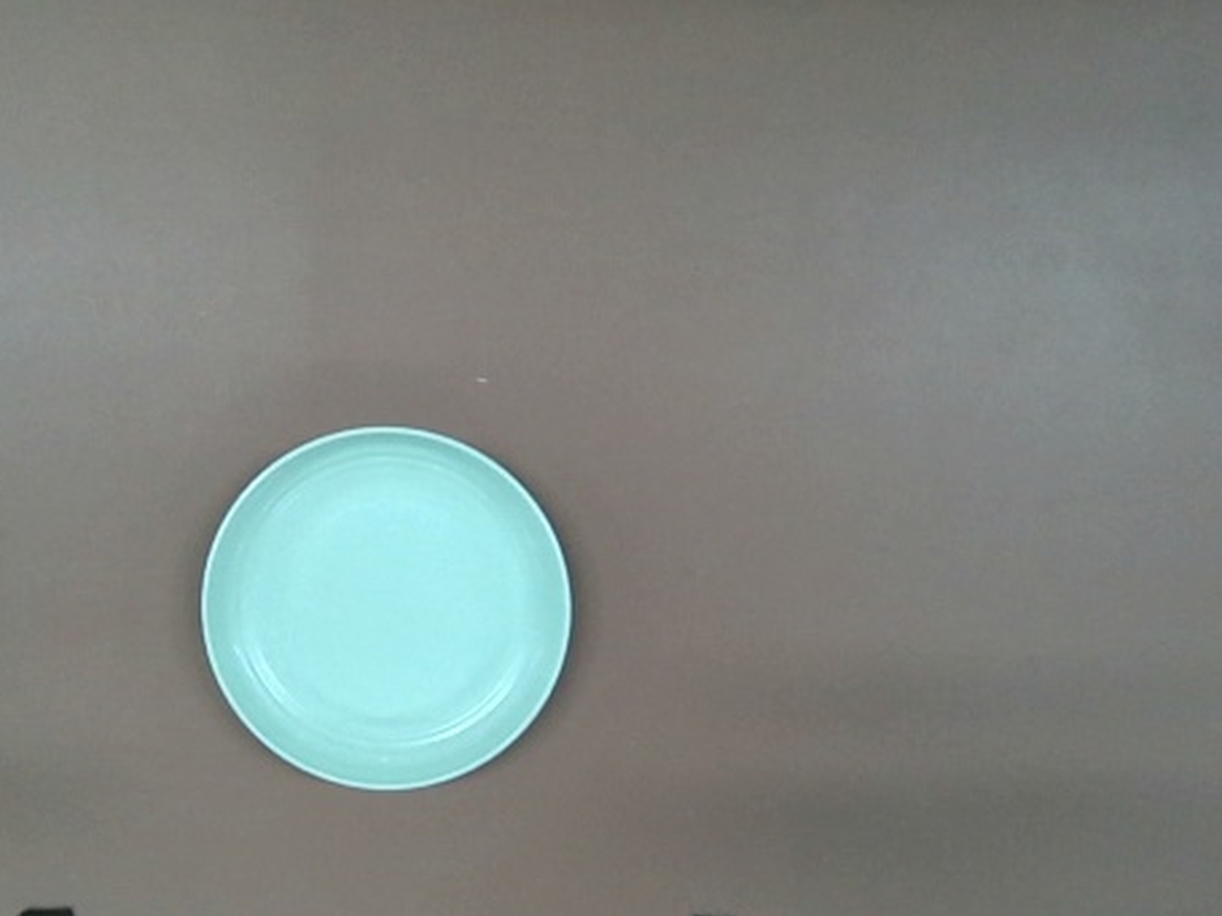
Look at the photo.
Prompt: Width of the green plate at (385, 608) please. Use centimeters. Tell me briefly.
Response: Roughly 20 centimetres.

